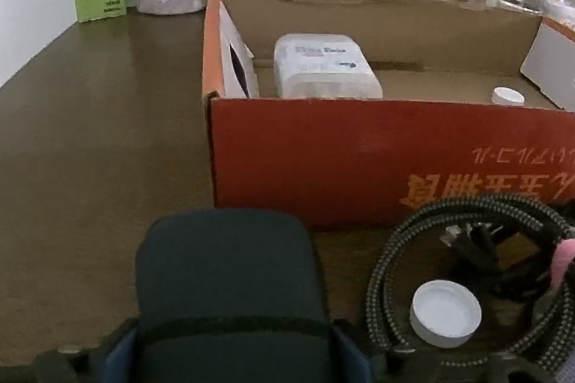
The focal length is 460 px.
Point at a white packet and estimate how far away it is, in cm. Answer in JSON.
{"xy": [326, 67], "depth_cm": 28.1}
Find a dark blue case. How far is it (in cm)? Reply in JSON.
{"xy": [231, 290], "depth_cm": 14.9}
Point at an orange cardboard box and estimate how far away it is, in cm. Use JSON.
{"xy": [427, 168], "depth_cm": 19.5}
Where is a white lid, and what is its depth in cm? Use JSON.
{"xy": [445, 313], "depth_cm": 16.8}
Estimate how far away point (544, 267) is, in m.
0.153
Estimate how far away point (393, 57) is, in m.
0.387
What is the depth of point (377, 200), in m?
0.207
